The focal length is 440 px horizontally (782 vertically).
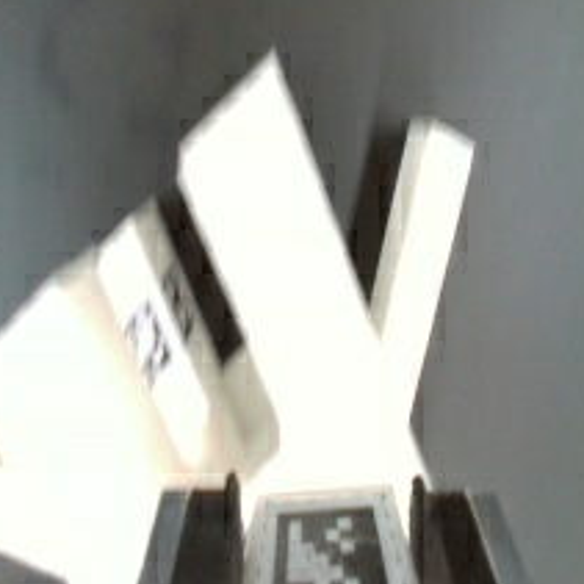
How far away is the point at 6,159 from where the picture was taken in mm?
207

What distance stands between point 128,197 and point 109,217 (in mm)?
11

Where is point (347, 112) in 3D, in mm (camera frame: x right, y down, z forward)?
(27, -49, 211)

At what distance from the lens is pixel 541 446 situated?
0.782 feet

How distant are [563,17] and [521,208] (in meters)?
0.054

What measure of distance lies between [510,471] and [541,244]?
71 mm

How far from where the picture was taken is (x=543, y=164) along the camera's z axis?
21.9cm

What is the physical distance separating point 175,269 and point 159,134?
0.037m

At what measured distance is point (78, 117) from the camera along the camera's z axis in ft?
0.674

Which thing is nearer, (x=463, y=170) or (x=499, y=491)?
(x=463, y=170)

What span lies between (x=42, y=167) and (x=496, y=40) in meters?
0.219

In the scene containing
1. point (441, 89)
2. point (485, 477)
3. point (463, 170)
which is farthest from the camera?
point (485, 477)

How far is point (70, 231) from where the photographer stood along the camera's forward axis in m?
0.212

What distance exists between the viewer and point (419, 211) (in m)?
0.190

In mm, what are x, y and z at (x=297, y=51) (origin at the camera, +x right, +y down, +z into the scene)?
(3, -64, 206)

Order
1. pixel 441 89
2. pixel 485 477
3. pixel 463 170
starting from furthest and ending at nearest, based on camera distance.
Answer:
pixel 485 477
pixel 441 89
pixel 463 170

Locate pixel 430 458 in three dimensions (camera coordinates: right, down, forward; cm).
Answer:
(7.5, 5.0, 23.5)

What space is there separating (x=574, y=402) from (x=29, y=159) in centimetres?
28.6

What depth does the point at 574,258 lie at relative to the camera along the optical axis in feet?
0.742

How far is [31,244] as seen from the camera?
0.212m

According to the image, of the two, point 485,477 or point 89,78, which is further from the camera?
point 485,477

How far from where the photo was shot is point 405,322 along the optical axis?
0.642 ft

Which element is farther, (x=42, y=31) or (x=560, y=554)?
(x=560, y=554)
